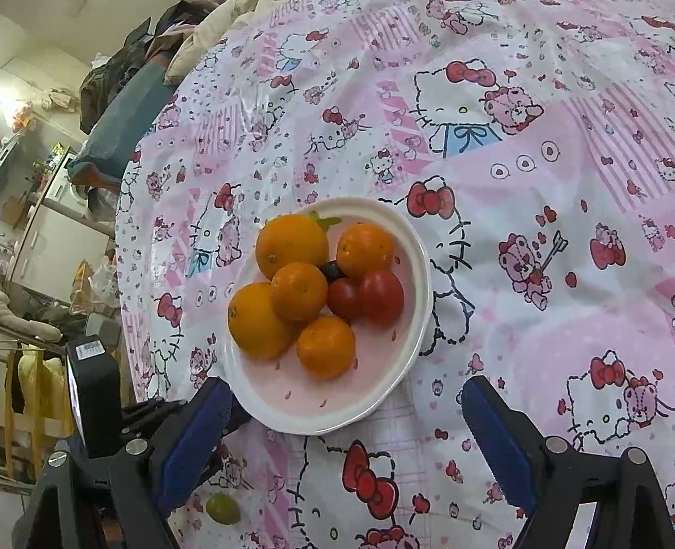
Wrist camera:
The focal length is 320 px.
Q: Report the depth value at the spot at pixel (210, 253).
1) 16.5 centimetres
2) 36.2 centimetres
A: 2
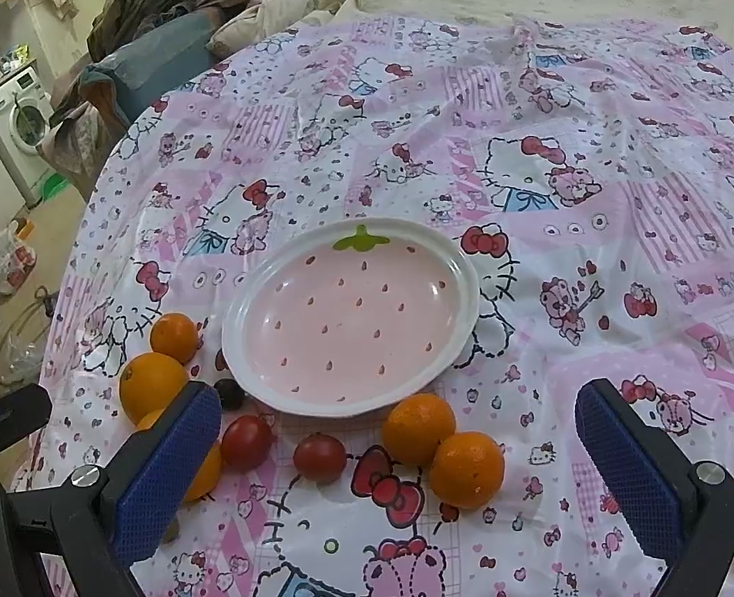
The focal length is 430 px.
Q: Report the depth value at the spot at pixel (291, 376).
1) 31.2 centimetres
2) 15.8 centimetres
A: 1
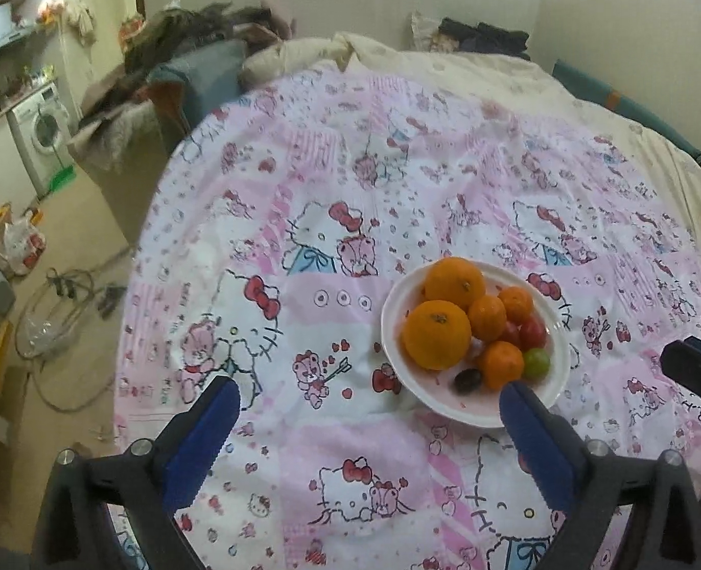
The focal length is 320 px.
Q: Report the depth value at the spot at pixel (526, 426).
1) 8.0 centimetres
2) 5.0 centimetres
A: 1
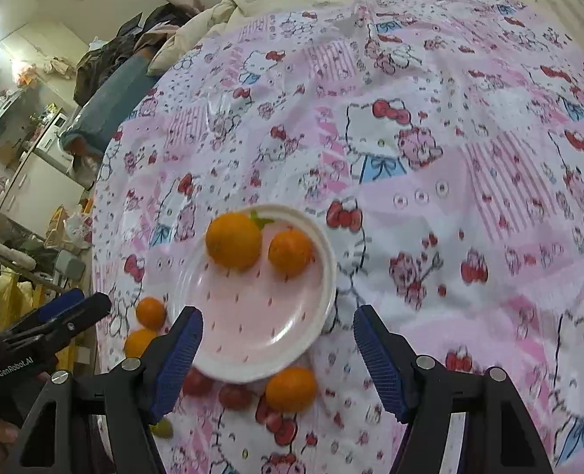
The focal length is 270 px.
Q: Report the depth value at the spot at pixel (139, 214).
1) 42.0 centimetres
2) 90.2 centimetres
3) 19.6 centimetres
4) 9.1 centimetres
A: 1
